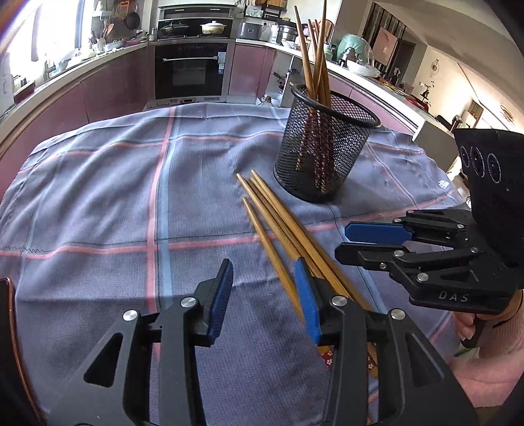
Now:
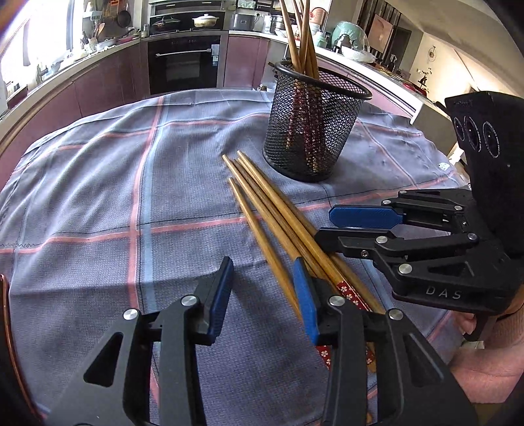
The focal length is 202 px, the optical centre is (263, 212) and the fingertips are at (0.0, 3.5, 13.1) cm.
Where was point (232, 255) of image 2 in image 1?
[247, 272]
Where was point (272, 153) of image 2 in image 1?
[283, 174]
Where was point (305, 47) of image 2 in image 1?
[319, 69]
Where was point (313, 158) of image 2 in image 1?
[322, 181]
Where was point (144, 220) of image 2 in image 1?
[161, 235]
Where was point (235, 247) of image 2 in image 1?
[250, 265]
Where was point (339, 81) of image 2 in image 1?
[350, 106]
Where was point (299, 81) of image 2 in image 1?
[314, 108]
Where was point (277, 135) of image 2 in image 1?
[288, 156]
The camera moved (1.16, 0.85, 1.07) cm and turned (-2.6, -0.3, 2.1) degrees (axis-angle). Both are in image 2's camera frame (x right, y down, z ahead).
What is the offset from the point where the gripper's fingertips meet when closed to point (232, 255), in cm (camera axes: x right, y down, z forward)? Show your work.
Same point in image 1: (247, 272)
Lens distortion: small
Without the rotation = (247, 272) rotated by (2.6, 0.3, -2.1) degrees = (250, 263)
Shift in x = 250 - 232 = 18 px
Pixels from centre = 250 - 263 = -13 px
Depth = (focal length * move right - pixels from centre * move ahead) / shift = (202 * 1.16 - (-13) * 1.07) / 18 = (234.32 - (-13.91)) / 18 = 248.23 / 18 = 13.8 cm
Right of the camera = (x - centre x) * depth / focal length = (232 - 263) * 13.8 / 202 = -2.1 cm
Down from the camera = (y - centre y) * depth / focal length = (255 - 212) * 13.8 / 202 = 2.9 cm
Offset = (right, down, depth) - fingertips = (-2.1, 2.9, 13.8) - (0.0, 3.5, 13.1) = (-2.1, -0.6, 0.7) cm
Is that point where the fingertips would close? maybe
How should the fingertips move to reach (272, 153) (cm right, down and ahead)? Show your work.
Same point in image 1: (283, 174)
Lens distortion: small
Without the rotation = (283, 174) rotated by (2.6, 0.3, -2.1) degrees = (283, 164)
Shift in x = 283 - 272 = 11 px
Pixels from centre = 283 - 263 = 20 px
Depth = (focal length * move right - pixels from centre * move ahead) / shift = (202 * 1.16 - 20 * 1.07) / 11 = (234.32 - 21.4) / 11 = 212.92 / 11 = 19.4 cm
Right of the camera = (x - centre x) * depth / focal length = (272 - 263) * 19.4 / 202 = 0.9 cm
Down from the camera = (y - centre y) * depth / focal length = (153 - 212) * 19.4 / 202 = -5.7 cm
Offset = (right, down, depth) - fingertips = (0.9, -5.7, 19.4) - (0.0, 3.5, 13.1) = (0.9, -9.2, 6.3) cm
Is that point where the fingertips would close? no
